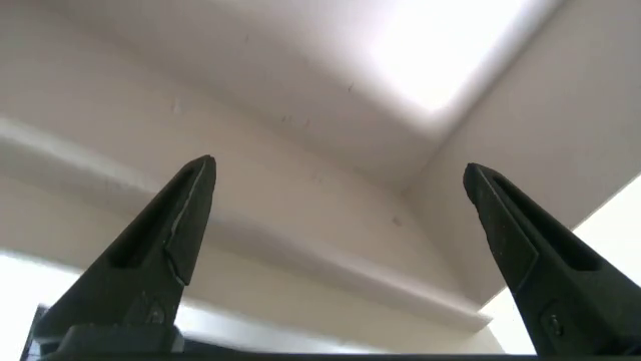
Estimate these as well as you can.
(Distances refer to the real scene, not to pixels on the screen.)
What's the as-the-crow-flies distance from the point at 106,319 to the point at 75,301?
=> 0.3 inches
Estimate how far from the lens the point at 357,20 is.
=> 9.3 inches
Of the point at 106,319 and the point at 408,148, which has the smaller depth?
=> the point at 106,319
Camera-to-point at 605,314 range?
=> 2.7 inches
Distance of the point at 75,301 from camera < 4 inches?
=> yes
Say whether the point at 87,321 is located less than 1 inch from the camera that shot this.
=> no
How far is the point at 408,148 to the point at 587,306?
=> 9.0 inches
